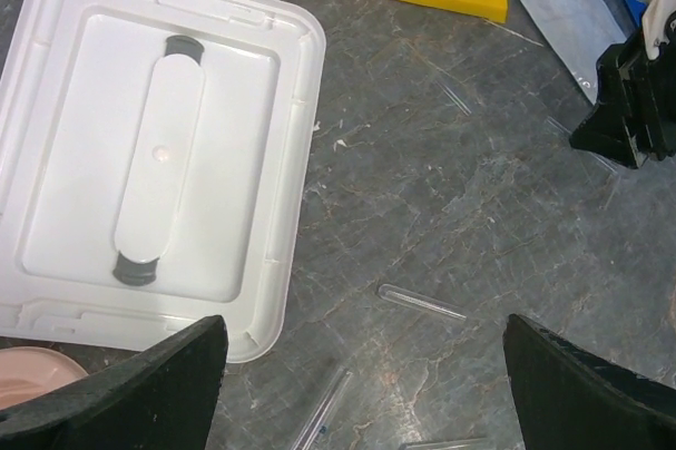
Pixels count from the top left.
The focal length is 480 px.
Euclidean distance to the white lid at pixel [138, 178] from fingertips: 0.282 m.
